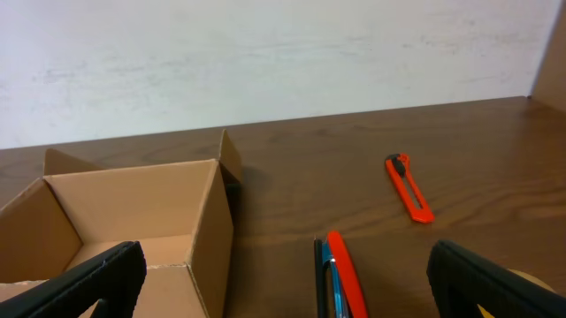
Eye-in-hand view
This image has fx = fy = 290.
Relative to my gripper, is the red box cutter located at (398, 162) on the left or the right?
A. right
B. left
A.
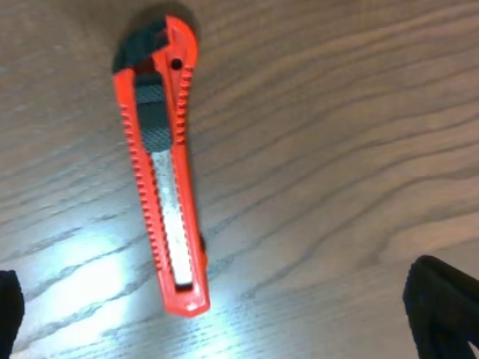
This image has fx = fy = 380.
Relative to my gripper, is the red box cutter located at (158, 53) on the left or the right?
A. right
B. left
B.
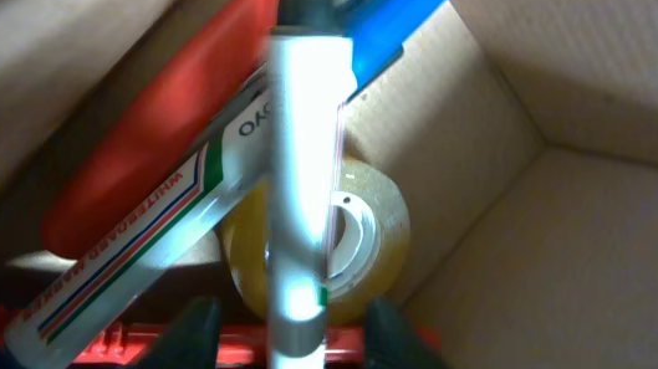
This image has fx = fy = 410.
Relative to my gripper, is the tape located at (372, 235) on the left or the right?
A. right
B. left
A.
